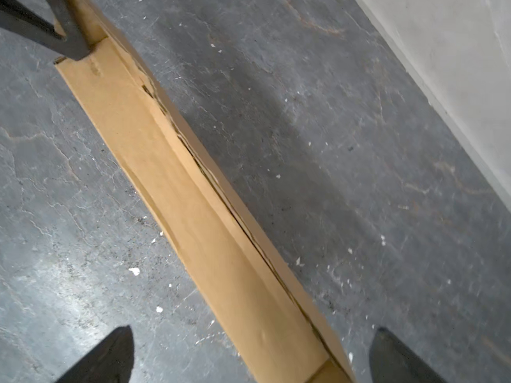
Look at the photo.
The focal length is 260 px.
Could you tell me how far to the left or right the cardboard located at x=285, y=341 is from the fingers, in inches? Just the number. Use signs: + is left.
-0.9

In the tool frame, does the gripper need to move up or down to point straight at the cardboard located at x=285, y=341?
down

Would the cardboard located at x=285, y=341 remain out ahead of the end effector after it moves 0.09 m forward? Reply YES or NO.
NO.

